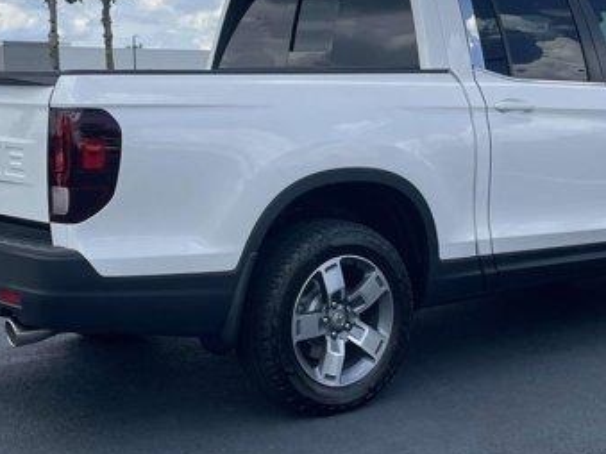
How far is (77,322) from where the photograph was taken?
13.1ft

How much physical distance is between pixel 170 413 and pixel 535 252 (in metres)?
1.82

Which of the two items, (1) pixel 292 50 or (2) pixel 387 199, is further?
(1) pixel 292 50

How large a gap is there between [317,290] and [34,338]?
1126 mm

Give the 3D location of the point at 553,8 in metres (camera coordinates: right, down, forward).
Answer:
(1.25, -1.09, 5.42)

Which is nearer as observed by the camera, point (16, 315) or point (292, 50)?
point (16, 315)

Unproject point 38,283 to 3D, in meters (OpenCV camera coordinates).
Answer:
(-0.93, 0.20, 3.94)

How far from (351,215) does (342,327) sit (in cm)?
53

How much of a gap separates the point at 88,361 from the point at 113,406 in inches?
29.5

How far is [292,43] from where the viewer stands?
559cm

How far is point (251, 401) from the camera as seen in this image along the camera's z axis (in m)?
4.82

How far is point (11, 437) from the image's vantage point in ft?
14.7

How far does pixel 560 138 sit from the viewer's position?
513 centimetres

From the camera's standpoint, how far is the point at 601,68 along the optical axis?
5.48m

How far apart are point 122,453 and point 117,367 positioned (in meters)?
1.20

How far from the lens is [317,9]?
18.0 ft

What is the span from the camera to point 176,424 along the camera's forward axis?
15.0 feet

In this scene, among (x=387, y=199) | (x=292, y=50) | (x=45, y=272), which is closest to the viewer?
(x=45, y=272)

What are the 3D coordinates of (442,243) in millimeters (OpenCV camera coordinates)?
(609, 74, 4799)

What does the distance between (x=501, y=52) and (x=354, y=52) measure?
2.27 ft

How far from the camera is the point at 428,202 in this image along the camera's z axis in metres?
4.69

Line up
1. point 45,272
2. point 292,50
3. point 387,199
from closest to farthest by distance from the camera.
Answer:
point 45,272 → point 387,199 → point 292,50

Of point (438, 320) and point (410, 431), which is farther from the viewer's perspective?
point (438, 320)
